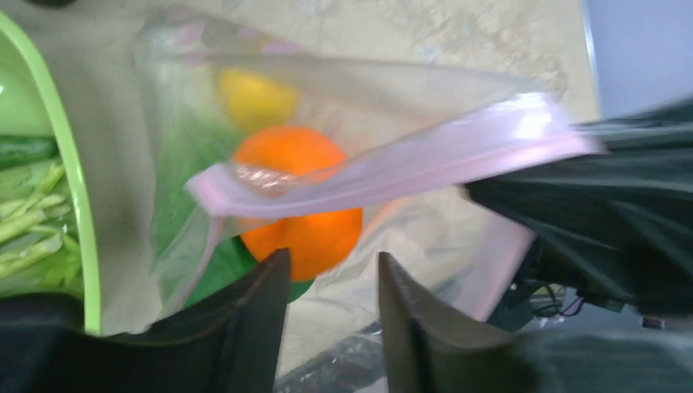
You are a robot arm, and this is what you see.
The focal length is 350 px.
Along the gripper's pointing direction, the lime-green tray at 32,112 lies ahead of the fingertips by 14 centimetres.
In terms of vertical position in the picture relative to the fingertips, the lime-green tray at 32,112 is further up.
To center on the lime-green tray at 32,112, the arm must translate left.
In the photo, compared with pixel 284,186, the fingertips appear lower.
